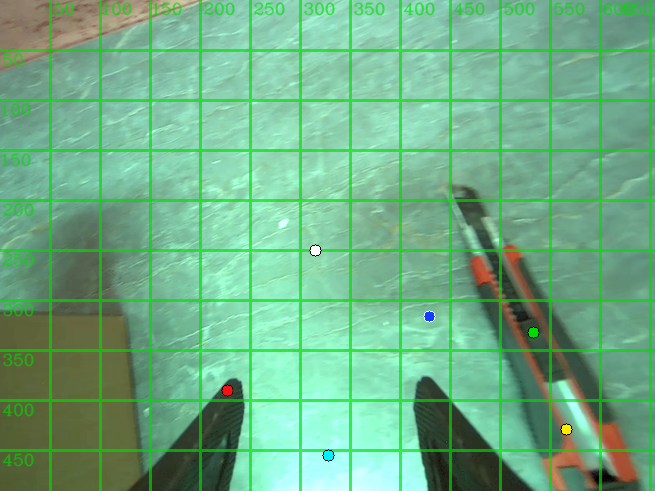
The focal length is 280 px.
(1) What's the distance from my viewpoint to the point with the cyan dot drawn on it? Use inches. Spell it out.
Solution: seven inches
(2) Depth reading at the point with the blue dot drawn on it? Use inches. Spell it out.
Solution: eight inches
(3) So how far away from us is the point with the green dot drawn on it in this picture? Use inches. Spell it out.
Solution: seven inches
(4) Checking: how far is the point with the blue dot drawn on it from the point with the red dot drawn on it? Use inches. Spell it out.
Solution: six inches
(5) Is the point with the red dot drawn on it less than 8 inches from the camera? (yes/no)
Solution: yes
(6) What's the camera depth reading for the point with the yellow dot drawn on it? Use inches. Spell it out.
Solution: six inches
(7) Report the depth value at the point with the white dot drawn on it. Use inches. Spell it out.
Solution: nine inches
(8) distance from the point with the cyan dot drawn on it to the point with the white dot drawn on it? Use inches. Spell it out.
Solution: five inches
